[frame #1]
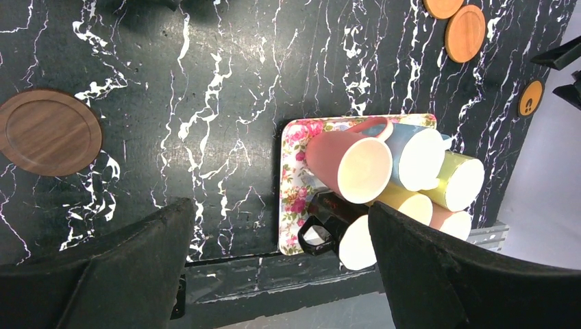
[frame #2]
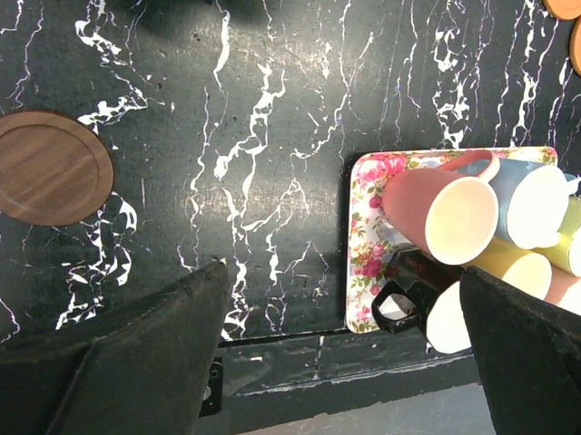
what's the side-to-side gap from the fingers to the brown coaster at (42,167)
0.232 metres to the left
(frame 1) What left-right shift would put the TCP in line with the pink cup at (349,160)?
0.077 metres to the right
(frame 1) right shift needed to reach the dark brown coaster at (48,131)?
no
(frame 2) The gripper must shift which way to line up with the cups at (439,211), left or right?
right
